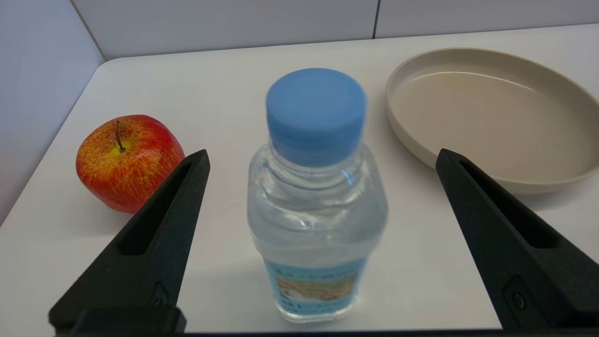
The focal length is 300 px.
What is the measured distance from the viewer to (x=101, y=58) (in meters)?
0.450

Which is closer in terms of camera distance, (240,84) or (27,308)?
(27,308)

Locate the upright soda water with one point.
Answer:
(317, 206)

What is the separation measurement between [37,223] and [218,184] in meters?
0.161

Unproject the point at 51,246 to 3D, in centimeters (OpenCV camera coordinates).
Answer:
(-21.4, 6.3, 25.3)

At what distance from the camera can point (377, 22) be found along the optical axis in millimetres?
450

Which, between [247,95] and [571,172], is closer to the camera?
[571,172]

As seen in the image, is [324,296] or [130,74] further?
[130,74]

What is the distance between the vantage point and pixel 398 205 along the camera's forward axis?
0.276m

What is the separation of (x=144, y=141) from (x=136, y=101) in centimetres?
18.0

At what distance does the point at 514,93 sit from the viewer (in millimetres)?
365

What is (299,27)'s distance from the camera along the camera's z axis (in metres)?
0.445

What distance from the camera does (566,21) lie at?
1.569 feet

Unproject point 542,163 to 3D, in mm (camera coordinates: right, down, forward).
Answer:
(236, -9, 295)

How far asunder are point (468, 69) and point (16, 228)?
518 millimetres

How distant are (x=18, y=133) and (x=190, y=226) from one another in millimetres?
327

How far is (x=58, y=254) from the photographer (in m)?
0.249

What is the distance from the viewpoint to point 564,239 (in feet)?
0.246
